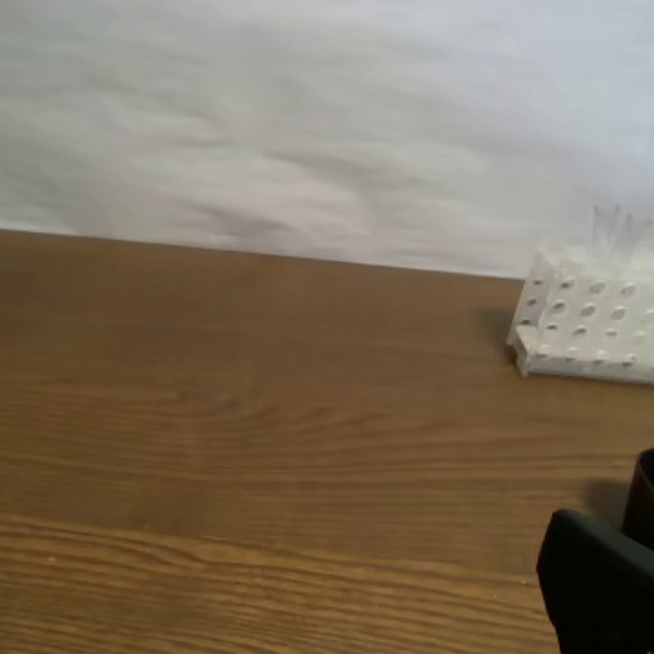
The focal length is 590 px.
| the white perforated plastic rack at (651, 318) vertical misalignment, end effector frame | down: 4.4 inches |
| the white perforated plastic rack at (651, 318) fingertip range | 17.7 inches |
